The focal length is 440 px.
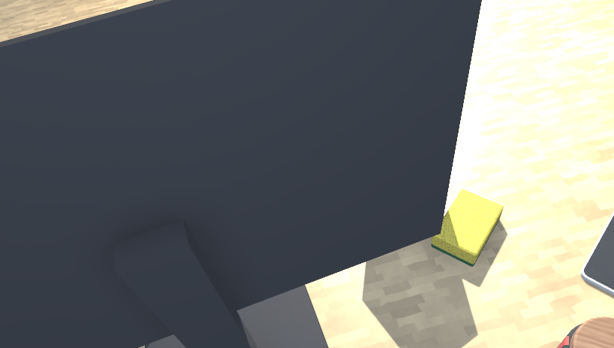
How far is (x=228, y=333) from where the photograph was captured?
1.461 feet

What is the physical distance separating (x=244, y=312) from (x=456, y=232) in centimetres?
30.3

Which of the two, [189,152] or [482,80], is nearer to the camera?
[189,152]

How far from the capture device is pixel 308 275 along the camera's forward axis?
470 millimetres

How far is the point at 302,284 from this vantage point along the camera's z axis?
48.0 cm

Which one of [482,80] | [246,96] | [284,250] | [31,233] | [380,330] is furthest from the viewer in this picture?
[482,80]

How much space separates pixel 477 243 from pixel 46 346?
49.8 centimetres

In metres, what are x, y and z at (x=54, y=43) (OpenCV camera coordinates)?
(-0.129, -0.066, 0.225)

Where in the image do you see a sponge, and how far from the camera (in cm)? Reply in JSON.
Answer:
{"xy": [467, 227], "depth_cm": 59.2}

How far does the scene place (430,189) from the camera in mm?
431

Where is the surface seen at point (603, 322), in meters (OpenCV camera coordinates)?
(0.278, 0.139, 0.409)

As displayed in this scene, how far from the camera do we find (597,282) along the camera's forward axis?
0.54 meters

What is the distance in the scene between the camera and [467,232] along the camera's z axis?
0.59 metres

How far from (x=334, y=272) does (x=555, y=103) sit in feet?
1.81

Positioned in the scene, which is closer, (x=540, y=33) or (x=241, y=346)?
(x=241, y=346)

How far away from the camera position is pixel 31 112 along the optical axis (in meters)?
0.25

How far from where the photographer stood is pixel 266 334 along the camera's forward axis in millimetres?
552

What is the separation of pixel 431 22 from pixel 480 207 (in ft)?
1.26
